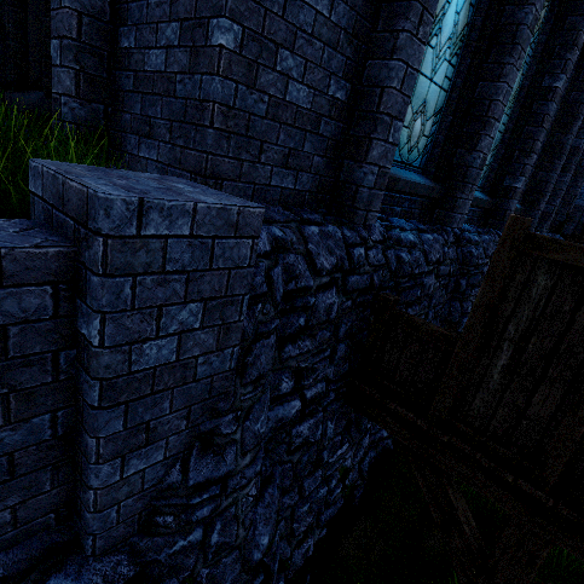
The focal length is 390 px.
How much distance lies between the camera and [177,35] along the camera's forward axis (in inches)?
130

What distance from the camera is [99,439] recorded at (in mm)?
2070

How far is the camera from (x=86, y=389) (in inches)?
79.2

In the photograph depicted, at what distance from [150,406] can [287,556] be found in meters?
3.10

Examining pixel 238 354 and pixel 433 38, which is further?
pixel 433 38

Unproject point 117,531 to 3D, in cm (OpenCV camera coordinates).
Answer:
(-112, 155, 241)

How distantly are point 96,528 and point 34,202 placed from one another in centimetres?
198

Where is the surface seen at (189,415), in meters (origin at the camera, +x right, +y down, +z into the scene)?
(-0.68, 0.82, 2.51)

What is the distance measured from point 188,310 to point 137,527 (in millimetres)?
1600

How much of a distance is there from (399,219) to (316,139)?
8.06ft

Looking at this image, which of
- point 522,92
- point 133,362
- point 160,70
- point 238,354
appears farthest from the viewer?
point 522,92

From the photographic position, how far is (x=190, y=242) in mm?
2040

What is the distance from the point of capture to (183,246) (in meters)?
2.02

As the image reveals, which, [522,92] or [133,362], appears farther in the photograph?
[522,92]

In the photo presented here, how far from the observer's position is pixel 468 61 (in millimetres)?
5764

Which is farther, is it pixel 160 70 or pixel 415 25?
pixel 415 25

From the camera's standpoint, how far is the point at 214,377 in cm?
256

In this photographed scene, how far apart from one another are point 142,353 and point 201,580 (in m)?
1.94

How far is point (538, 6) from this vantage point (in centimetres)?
580

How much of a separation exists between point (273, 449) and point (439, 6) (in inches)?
217

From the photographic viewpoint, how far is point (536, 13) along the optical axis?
230 inches

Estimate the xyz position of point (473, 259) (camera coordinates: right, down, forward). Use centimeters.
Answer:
(346, -60, 749)

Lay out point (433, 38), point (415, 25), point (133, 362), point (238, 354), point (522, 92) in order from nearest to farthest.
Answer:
1. point (133, 362)
2. point (238, 354)
3. point (415, 25)
4. point (433, 38)
5. point (522, 92)
